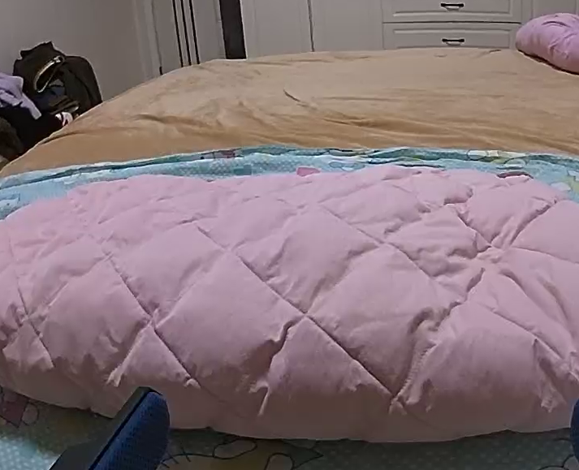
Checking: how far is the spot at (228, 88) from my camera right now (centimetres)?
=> 141.7
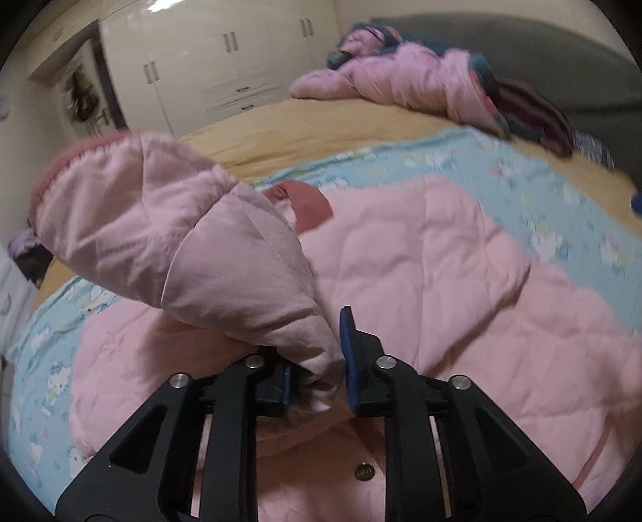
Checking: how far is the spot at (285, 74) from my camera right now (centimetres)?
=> 204.5
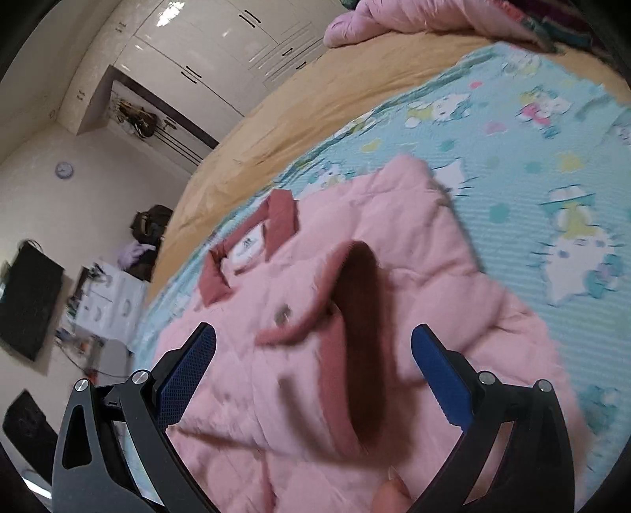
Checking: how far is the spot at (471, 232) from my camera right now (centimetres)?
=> 19.1
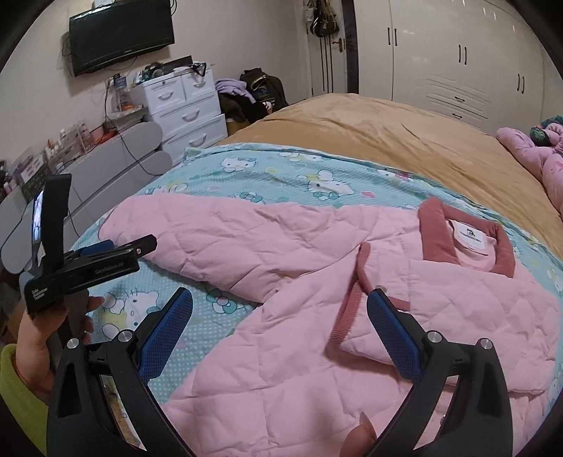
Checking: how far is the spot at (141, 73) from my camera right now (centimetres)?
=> 94.7
